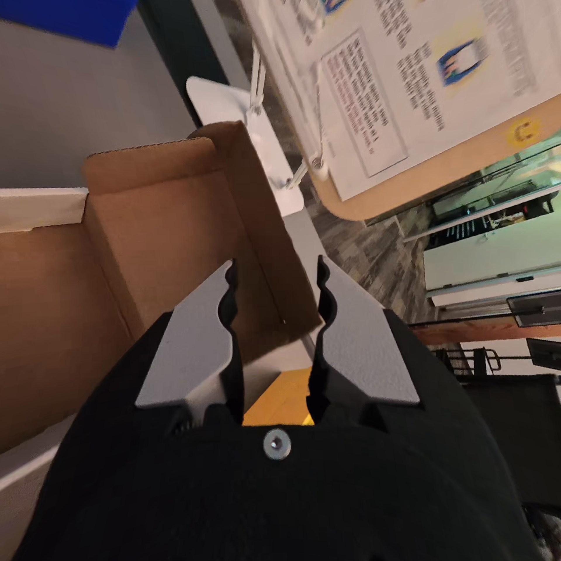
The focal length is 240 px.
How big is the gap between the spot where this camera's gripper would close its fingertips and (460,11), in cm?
26.7

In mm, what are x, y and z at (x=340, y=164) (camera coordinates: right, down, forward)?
(65, -125, 254)

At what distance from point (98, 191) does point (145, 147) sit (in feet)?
0.171

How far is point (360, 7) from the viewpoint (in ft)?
0.707

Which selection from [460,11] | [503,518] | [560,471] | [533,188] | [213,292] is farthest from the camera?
[533,188]

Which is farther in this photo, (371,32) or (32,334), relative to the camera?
(371,32)

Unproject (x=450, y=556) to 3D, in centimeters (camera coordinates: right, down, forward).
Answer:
(2.7, 4.3, 3.7)

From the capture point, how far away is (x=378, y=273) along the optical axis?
8.375ft

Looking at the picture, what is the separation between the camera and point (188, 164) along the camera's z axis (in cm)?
17.5

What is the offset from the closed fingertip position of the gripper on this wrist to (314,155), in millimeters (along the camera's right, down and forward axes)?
(38, -118, 93)

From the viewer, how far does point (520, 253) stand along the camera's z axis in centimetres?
318.3

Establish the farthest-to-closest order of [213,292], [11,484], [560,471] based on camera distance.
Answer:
[560,471] > [11,484] > [213,292]

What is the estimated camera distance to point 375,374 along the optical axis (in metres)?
0.068

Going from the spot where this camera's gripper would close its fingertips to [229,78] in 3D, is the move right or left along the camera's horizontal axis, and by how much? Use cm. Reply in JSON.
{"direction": "left", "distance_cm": 8.5}

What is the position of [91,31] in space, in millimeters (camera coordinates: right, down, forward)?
(-191, -252, 238)

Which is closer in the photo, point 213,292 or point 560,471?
point 213,292

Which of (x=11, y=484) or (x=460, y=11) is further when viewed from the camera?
(x=460, y=11)

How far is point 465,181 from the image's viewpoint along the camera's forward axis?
3746 millimetres

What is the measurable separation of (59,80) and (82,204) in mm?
149

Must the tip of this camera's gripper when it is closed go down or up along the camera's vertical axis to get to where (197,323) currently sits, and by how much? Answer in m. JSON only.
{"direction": "down", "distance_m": 0.029}

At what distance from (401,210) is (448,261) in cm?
214.1

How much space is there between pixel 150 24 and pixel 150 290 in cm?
37.7

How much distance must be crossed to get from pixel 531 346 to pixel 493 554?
9.770 feet

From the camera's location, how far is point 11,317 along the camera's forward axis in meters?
0.165

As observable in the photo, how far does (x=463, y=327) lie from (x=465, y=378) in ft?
4.009

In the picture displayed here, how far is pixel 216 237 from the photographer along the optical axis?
0.197 metres

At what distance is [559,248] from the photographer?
2.912 metres
